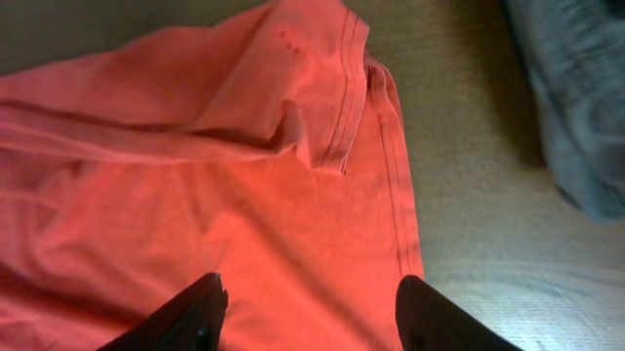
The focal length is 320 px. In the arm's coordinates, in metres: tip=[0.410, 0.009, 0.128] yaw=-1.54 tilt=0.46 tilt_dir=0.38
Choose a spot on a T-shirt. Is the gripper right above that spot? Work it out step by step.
T-shirt: at (205, 155)
Where the gripper would land: (341, 223)
Error right in the picture ≈ -0.104 m
Error up in the picture ≈ 0.049 m
Picture right, in the arm's axes = (cos(yaw), sin(yaw)) = (cos(-1.54), sin(-1.54)) = (0.031, -1.000)
Picture up, in the arm's axes = (-sin(yaw), cos(yaw)) = (1.000, 0.031)
Move = error right × picture right + error up × picture up = -0.104 × (0.031, -1.000) + 0.049 × (1.000, 0.031) = (0.046, 0.106) m
Target = tip + move = (0.410, 0.009) + (0.046, 0.106) = (0.456, 0.115) m
Length of the move = √(0.046² + 0.106²) = 0.116 m
Lined up (within 0.02 m)? 0.116 ≥ 0.02, so no
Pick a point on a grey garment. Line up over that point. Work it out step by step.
Grey garment: at (569, 30)
Where the gripper would land: (341, 223)
Error right in the picture ≈ 0.107 m
Error up in the picture ≈ 0.100 m
Picture right, in the arm's axes = (cos(yaw), sin(yaw)) = (cos(-1.54), sin(-1.54)) = (0.031, -1.000)
Picture up, in the arm's axes = (-sin(yaw), cos(yaw)) = (1.000, 0.031)
Move = error right × picture right + error up × picture up = 0.107 × (0.031, -1.000) + 0.100 × (1.000, 0.031) = (0.103, -0.104) m
Target = tip + move = (0.410, 0.009) + (0.103, -0.104) = (0.513, -0.095) m
Length of the move = √(0.103² + (-0.104)²) = 0.146 m
Lined up already (within 0.02 m)? 0.146 ≥ 0.02, so no
